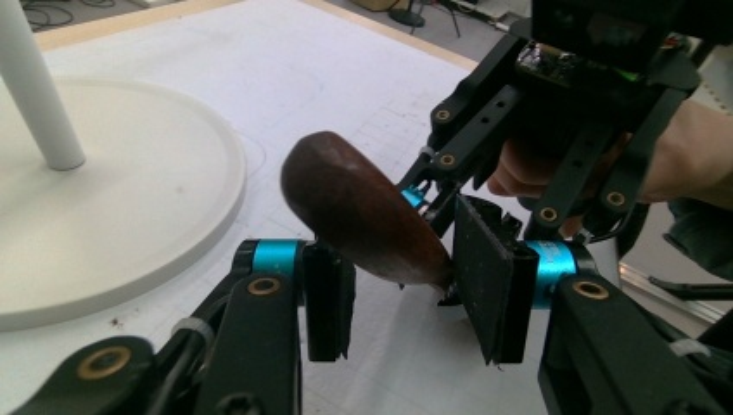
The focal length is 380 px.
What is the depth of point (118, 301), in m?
0.183
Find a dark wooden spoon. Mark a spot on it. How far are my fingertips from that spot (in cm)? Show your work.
Where the fingertips would meet: pixel (398, 232), depth ≈ 11.4 cm
Dark wooden spoon: pixel (343, 196), depth ≈ 6.8 cm
Forward = object depth - fingertip depth = 6.8 - 11.4 = -4.6 cm
Right of the fingertips ≈ -1.4 cm
Down from the fingertips ≈ -0.9 cm
Distance = √(forward² + right² + down²) = √((-4.6)² + (-1.4)² + (-0.9)²) = 4.9 cm
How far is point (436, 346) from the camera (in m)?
0.209
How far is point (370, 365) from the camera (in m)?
0.192
